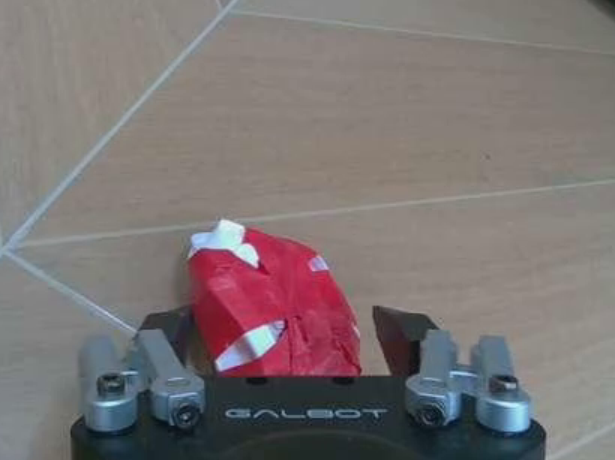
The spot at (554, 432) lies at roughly 31 cm from the camera.
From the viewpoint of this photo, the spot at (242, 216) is 28 cm away.
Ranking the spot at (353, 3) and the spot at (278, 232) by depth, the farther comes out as the spot at (353, 3).
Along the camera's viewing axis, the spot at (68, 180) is 24 cm out.
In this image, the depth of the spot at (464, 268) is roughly 34 cm.
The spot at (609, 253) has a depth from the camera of 42 cm.
